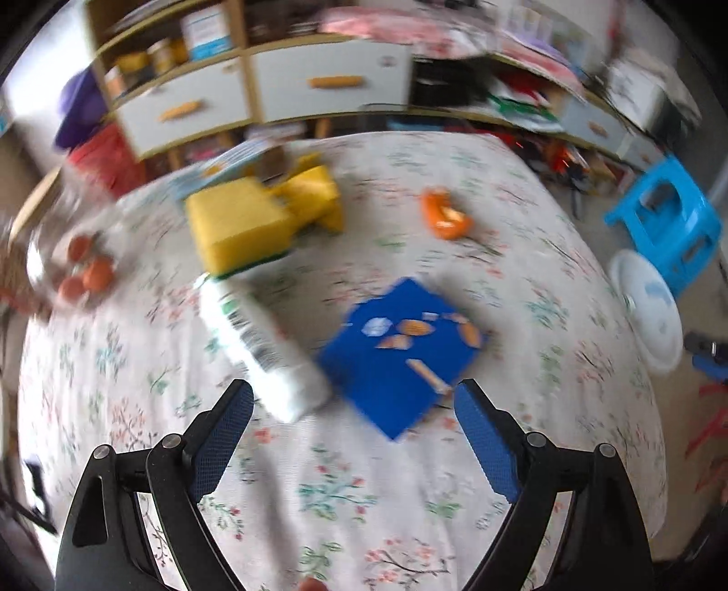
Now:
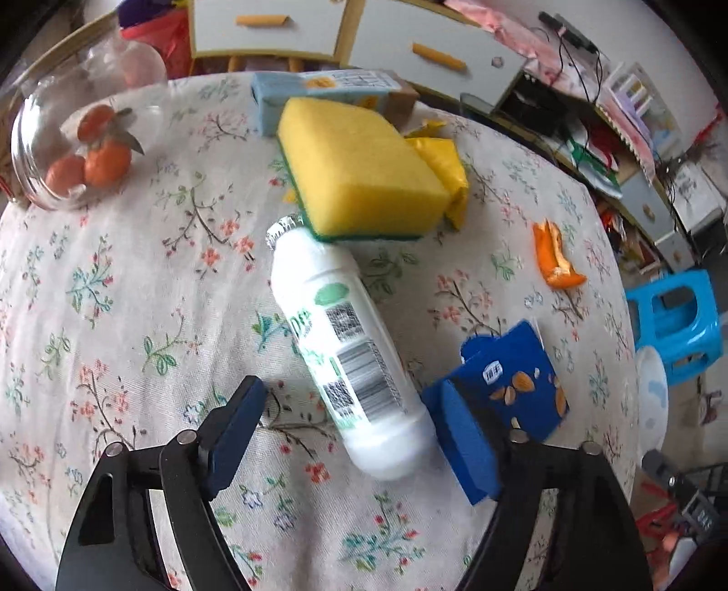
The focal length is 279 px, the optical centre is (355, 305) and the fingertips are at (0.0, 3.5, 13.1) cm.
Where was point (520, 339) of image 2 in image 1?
[402, 294]
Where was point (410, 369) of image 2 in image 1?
[314, 346]
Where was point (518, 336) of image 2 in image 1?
[401, 291]
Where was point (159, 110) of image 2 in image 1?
[121, 226]
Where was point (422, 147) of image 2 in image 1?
[294, 183]
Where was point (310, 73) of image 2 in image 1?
[210, 161]
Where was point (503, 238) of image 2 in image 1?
[389, 221]
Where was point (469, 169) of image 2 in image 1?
[345, 179]
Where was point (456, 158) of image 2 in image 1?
[327, 177]
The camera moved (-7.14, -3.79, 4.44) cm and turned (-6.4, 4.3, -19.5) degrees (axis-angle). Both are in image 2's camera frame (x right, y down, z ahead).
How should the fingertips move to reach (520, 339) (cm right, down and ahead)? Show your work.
Match in image 1: (402, 294)
Lens distortion: too large to triangulate
Depth ~ 13.7 cm
Right of the camera ~ 9.3 cm
Down from the camera ~ 1.9 cm
Offset = (right, down, depth) - fingertips = (9.3, 1.9, 13.7) - (0.0, 3.5, 13.1) = (9.3, -1.6, 0.6) cm
Between the fingers? no
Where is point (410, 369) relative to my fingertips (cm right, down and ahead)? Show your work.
Match in image 1: (314, 346)
Lens distortion: small
With the camera's turn undone = (314, 346) rotated by (6.4, -4.3, 19.5) degrees = (287, 296)
Disparity in x = 287 - 410 = -123 px
Pixels from centre = 287 - 355 = -68 px
Depth = (focal length * move right - pixels from centre * move ahead) / disparity = (279 * (-7.14) - (-68) * 4.44) / (-123) = (-1992.06 - (-301.92)) / (-123) = -1690.14 / (-123) = 13.7 cm
Right of the camera ~ 2.8 cm
Down from the camera ~ 3.3 cm
Offset = (right, down, depth) - fingertips = (2.8, 3.3, 13.7) - (0.0, 3.5, 13.1) = (2.8, -0.2, 0.6) cm
Between the fingers? maybe
